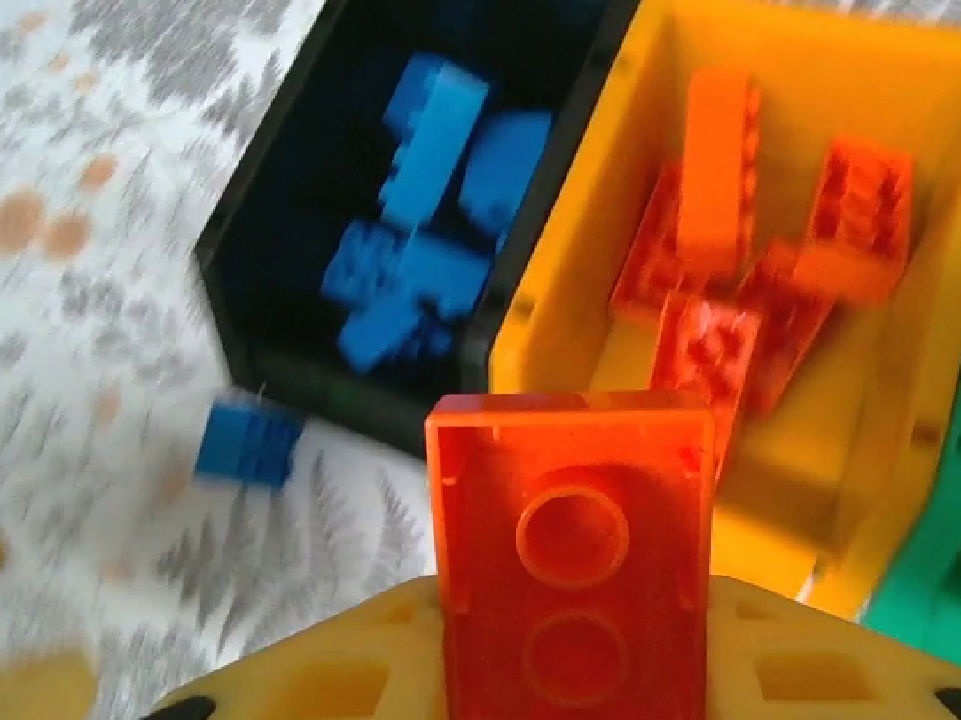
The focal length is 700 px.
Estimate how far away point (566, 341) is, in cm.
23.2
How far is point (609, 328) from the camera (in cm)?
27.2
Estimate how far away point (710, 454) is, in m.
0.071
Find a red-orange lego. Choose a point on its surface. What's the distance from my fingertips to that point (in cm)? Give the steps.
Where the fingertips would meet: at (572, 614), depth ≈ 9.3 cm
Red-orange lego: at (571, 500), depth ≈ 7.3 cm
Forward = object depth - fingertip depth = 7.3 - 9.3 = -2.0 cm
Right of the fingertips ≈ 0.0 cm
Down from the fingertips ≈ -2.0 cm
Straight-line distance = √(forward² + right² + down²) = √((-2.0)² + 0.0² + (-2.0)²) = 2.8 cm
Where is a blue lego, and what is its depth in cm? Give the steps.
Pixel: (249, 438)
Edge pixels: (204, 434), (292, 455)
Size in pixels = √((292 - 204)² + (455 - 434)²) = 90 px
Real size ≈ 3.5 cm
Depth = focal length · real size / size in pixels = 700 · 3.5 / 90 = 27.2 cm
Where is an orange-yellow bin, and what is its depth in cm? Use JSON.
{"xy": [825, 492], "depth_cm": 24.3}
